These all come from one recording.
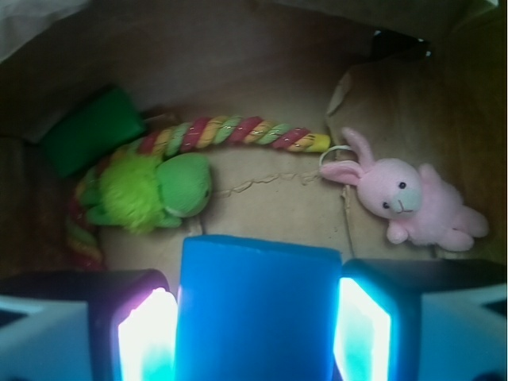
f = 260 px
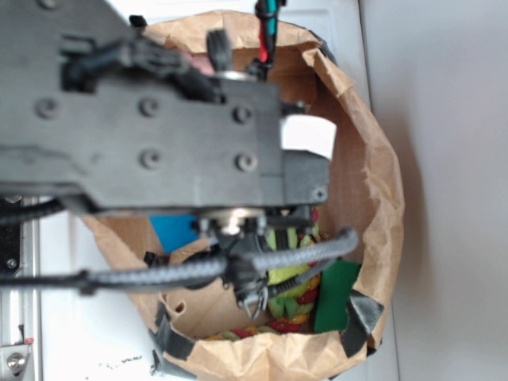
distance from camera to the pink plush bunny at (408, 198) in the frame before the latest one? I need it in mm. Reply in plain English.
151 mm.
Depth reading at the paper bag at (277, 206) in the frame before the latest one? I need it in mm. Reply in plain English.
Approximately 188 mm.
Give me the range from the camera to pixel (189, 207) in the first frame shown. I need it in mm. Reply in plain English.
149 mm.
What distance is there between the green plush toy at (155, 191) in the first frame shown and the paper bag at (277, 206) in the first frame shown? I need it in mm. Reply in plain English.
Looks like 87 mm.
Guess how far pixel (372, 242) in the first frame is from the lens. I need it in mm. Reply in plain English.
It's about 183 mm away.
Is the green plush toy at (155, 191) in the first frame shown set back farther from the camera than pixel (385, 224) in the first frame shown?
no
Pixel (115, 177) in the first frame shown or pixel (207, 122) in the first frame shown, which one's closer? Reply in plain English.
The nearer one is pixel (115, 177) in the first frame shown.
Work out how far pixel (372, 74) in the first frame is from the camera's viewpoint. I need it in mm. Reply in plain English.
That's 178 mm.
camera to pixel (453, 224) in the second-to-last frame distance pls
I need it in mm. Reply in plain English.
It's 154 mm away.
